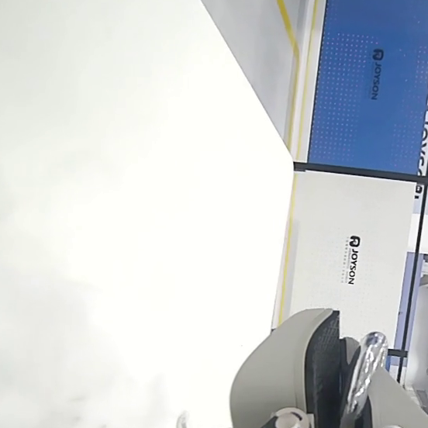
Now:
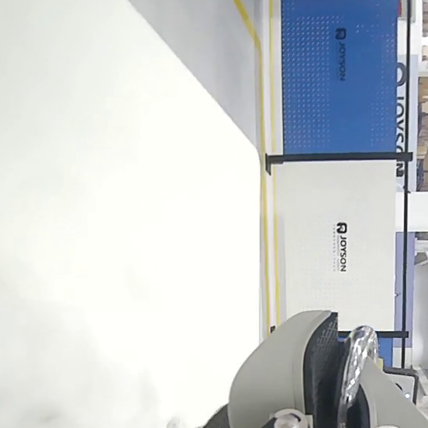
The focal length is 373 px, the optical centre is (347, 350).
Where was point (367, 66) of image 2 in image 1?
[399, 88]
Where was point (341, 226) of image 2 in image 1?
[354, 239]
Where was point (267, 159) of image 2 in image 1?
[293, 165]
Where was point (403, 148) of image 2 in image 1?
[423, 172]
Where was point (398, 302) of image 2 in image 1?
[400, 321]
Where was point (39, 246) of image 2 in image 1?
[96, 230]
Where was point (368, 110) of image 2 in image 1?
[395, 131]
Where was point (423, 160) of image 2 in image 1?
out of view
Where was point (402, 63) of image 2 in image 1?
out of view
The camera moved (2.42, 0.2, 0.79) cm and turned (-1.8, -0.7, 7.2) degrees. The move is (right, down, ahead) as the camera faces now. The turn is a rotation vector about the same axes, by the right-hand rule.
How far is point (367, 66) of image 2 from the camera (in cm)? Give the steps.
In image 1: (399, 88)
Lens distortion: too large to triangulate
Depth ≈ 241.0 cm
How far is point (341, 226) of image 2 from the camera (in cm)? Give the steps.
In image 1: (354, 239)
Lens distortion: small
With the camera's turn undone = (354, 239) rotated by (1.8, 0.7, -7.2) degrees = (344, 226)
Shift in x = 344 - 341 = 3 px, too small to triangulate
Depth ≈ 271.4 cm
